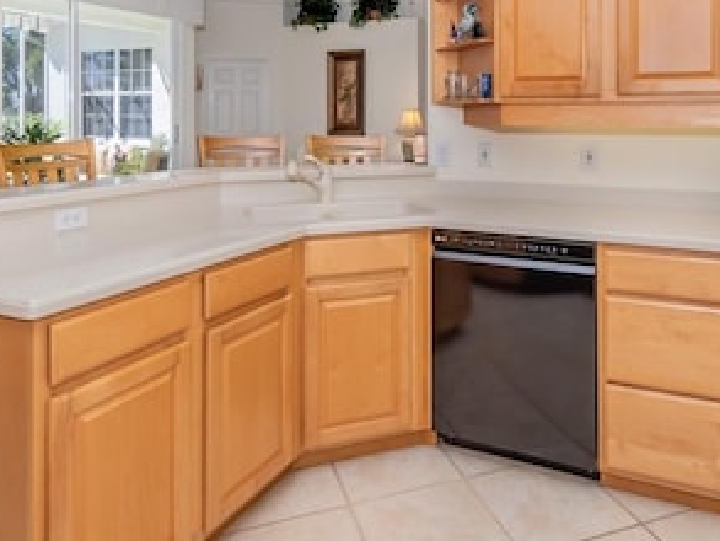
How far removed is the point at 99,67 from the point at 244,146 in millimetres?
3475

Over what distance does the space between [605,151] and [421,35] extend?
16.2ft

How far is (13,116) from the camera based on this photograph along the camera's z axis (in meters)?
5.57

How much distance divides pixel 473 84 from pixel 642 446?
1.59 metres

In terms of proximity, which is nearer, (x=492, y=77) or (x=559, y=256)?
(x=559, y=256)

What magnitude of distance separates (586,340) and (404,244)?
2.37ft

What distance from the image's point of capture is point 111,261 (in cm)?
181

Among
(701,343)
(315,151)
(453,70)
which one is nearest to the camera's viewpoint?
(701,343)

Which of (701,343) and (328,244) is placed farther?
(328,244)

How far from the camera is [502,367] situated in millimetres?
2411

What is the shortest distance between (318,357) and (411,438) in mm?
521

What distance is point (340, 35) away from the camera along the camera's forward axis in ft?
24.8

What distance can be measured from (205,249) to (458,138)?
152cm

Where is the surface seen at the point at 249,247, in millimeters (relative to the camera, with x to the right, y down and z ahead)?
(-322, -85, 2056)

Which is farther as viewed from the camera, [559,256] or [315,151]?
[315,151]

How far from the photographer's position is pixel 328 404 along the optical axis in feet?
8.20

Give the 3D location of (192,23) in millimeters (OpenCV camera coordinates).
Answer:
(-1723, -2606, 6818)

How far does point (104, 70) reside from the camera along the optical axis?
6599mm

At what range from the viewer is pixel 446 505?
2285mm

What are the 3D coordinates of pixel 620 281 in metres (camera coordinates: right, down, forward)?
(0.86, 0.03, 2.10)

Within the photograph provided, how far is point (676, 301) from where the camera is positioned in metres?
2.03

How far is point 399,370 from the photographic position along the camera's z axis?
2.56 m

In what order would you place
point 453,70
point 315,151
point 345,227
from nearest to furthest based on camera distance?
1. point 345,227
2. point 453,70
3. point 315,151
